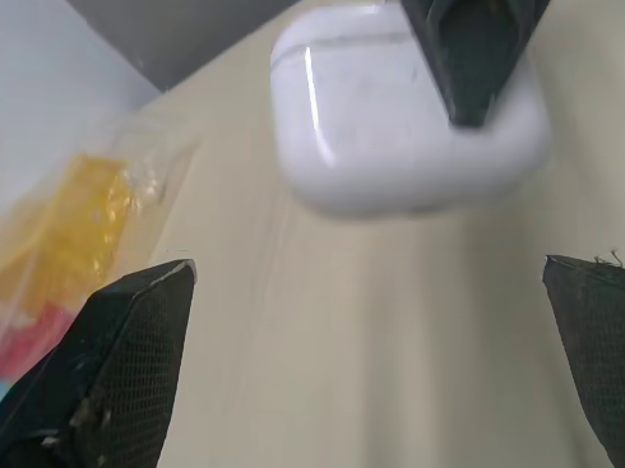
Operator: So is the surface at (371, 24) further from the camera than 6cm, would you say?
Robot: yes
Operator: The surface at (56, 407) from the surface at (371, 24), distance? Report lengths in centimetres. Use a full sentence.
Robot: The real-world distance between the surface at (56, 407) and the surface at (371, 24) is approximately 8.6cm.
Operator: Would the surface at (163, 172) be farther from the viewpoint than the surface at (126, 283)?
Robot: yes
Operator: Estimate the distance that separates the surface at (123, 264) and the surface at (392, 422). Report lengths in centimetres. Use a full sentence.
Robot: The surface at (392, 422) lies at a distance from the surface at (123, 264) of about 30.7cm.
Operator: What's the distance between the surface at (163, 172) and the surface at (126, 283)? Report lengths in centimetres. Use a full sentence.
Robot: A straight line from the surface at (163, 172) to the surface at (126, 283) would be 42.9cm long.
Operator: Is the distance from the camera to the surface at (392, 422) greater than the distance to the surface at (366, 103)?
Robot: yes
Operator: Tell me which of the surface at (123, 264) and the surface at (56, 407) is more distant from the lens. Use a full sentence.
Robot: Of the surface at (123, 264) and the surface at (56, 407), the one sitting further away is the surface at (123, 264).
